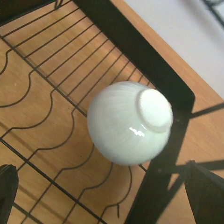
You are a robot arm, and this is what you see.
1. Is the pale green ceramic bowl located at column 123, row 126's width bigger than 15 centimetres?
No.
